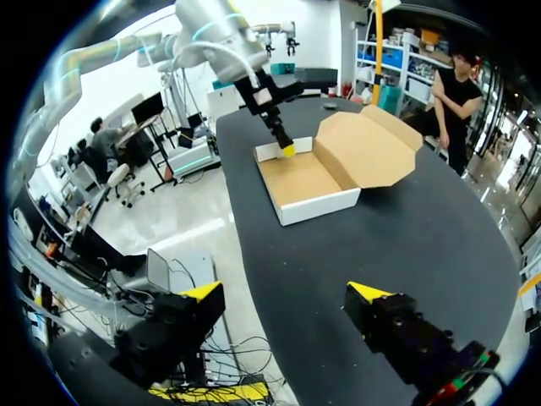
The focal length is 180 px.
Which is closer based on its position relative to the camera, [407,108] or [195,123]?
[195,123]

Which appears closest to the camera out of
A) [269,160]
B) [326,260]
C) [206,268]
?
[326,260]

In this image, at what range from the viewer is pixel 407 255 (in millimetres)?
237

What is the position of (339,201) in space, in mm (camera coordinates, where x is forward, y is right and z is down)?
(283, 94, -25)

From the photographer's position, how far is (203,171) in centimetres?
171.8

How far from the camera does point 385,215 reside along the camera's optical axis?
0.290 meters

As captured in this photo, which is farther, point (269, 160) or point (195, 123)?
point (195, 123)

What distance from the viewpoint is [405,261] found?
9.10 inches

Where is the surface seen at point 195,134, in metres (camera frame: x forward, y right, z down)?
(1.586, -0.933, -0.879)

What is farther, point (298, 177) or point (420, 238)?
point (298, 177)

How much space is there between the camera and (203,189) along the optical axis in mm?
1546

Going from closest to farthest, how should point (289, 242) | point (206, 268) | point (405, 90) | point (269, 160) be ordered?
1. point (289, 242)
2. point (269, 160)
3. point (206, 268)
4. point (405, 90)

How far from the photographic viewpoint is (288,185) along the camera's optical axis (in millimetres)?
348

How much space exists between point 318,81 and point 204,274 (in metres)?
1.682

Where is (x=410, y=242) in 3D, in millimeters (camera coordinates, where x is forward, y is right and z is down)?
(251, 224, 44)

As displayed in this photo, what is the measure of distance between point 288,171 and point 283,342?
0.323 m

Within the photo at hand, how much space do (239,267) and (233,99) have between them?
8.573 feet

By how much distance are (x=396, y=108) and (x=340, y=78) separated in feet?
4.536

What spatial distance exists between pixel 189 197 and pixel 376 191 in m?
1.583

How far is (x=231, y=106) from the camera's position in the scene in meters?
2.412

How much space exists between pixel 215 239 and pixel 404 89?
320.3cm

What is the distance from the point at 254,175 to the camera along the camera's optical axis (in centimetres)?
38.1

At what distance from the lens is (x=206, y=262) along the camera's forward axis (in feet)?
3.187
